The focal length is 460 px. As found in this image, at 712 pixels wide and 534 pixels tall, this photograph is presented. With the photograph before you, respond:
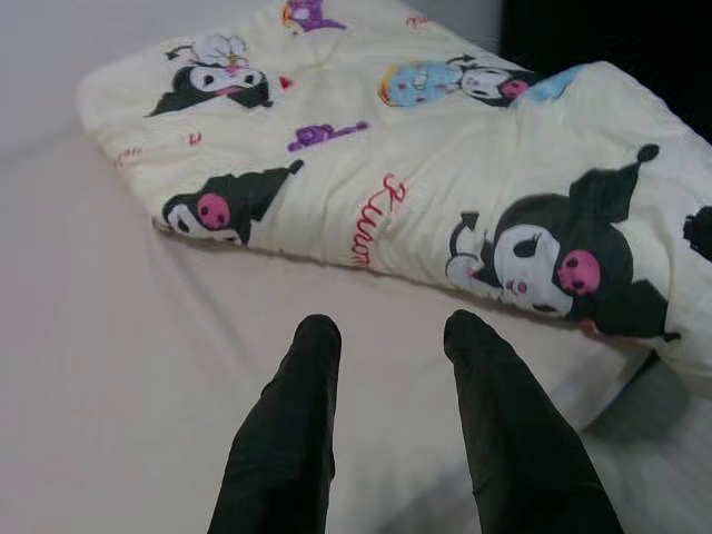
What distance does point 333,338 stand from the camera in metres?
0.095

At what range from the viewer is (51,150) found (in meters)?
0.809

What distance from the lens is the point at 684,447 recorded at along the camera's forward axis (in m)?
0.823

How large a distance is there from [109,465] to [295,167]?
13.78 inches

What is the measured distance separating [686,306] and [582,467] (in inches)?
15.38

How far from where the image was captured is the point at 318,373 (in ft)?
0.260

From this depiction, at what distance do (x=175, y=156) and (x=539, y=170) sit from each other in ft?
1.568

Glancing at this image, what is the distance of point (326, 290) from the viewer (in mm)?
524

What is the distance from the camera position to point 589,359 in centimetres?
44.2

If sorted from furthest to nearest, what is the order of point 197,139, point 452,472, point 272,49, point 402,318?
1. point 272,49
2. point 197,139
3. point 402,318
4. point 452,472

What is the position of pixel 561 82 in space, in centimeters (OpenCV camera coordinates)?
(23.2, -21.4, 51.9)

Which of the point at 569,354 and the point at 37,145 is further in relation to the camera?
the point at 37,145

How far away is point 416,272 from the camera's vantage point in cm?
48.5

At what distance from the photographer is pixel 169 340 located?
513mm

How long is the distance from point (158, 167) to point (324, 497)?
64.7cm

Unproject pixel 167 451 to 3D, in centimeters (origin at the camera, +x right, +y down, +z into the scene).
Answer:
(-18.5, 17.5, 43.5)

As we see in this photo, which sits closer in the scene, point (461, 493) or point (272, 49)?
point (461, 493)

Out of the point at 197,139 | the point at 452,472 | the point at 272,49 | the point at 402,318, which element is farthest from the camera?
the point at 272,49

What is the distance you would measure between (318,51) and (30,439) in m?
0.699

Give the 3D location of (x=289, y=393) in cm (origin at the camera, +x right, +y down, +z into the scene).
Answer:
(-1.1, 2.0, 7.2)

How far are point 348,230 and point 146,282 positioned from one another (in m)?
0.279

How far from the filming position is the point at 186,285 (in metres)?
0.559
